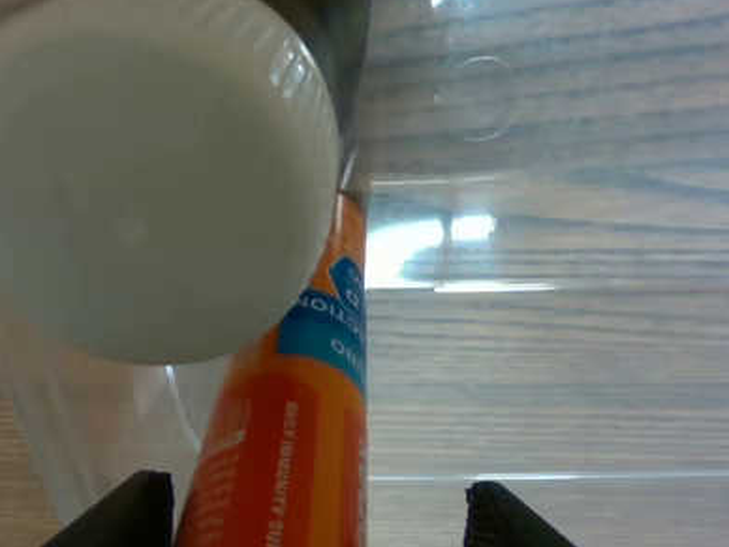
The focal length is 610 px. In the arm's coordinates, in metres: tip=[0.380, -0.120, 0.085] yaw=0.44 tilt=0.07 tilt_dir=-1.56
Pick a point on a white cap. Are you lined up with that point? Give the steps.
White cap: pixel (139, 132)
Going straight down, the gripper lands at: (325, 246)
Error right in the picture: about -0.011 m
Error up in the picture: about 0.065 m
Picture right, in the arm's axes = (cos(yaw), sin(yaw)) = (cos(0.44), sin(0.44)) = (0.905, 0.426)
Picture up, in the arm's axes = (-sin(yaw), cos(yaw)) = (-0.426, 0.905)
Move = error right * picture right + error up * picture up = -0.011 * (0.905, 0.426) + 0.065 * (-0.426, 0.905) = (-0.038, 0.054) m
New position = tip + move = (0.380, -0.120) + (-0.038, 0.054) = (0.342, -0.066) m
Length of the move = sqrt((-0.038)^2 + 0.054^2) = 0.066 m
Lined up (within 0.02 m)? 0.066 >= 0.02, so no
